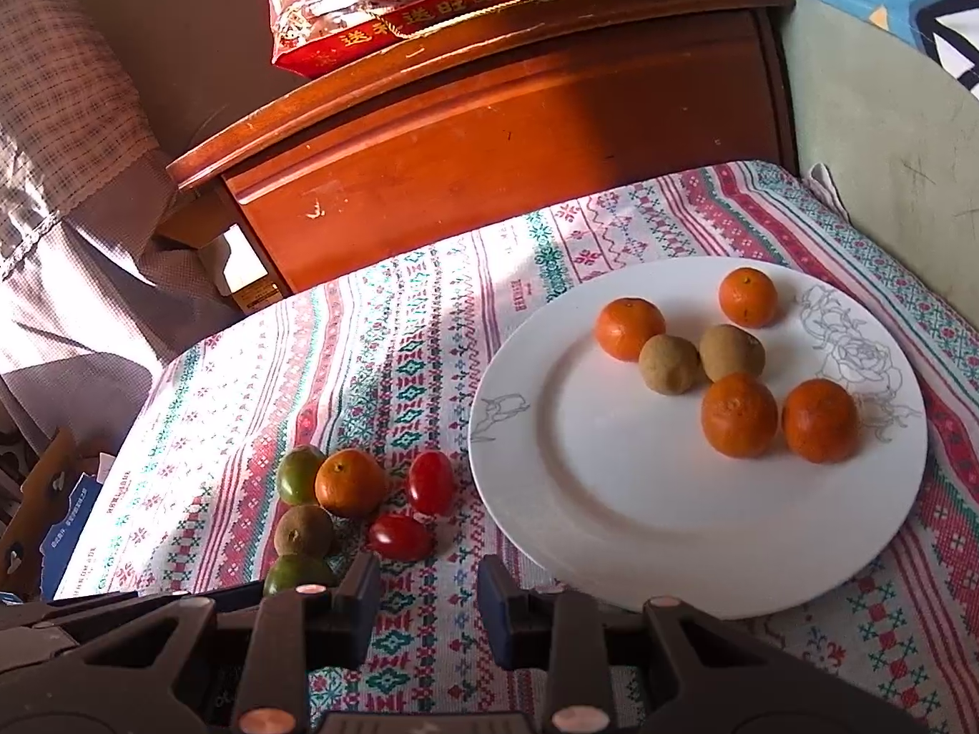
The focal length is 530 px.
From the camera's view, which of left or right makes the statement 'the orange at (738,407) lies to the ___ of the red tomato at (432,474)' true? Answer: Right
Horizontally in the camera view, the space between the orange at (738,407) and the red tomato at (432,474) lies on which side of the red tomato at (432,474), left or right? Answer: Right
